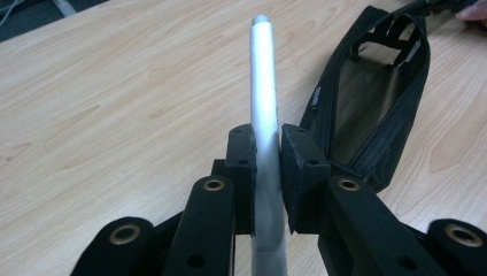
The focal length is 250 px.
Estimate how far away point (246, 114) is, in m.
0.261
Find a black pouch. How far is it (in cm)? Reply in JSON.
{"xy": [357, 120], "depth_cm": 25.4}
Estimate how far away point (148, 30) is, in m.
0.344
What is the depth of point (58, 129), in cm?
25.7
